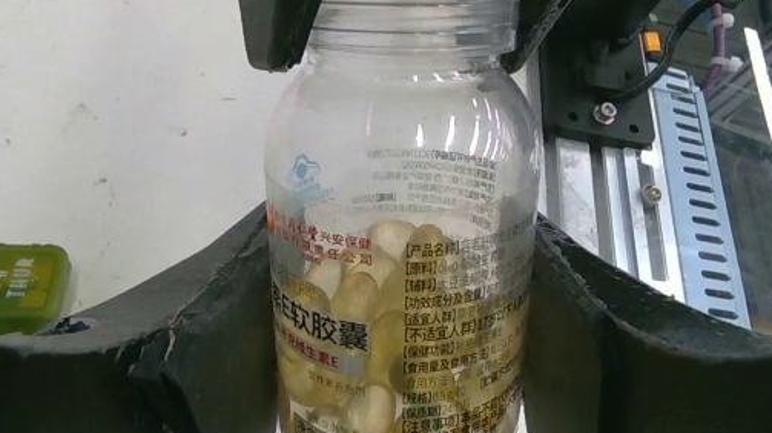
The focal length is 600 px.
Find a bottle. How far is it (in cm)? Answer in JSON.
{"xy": [404, 140], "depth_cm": 9.1}
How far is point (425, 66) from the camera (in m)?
0.09
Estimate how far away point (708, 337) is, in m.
0.07
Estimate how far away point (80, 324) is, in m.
0.07
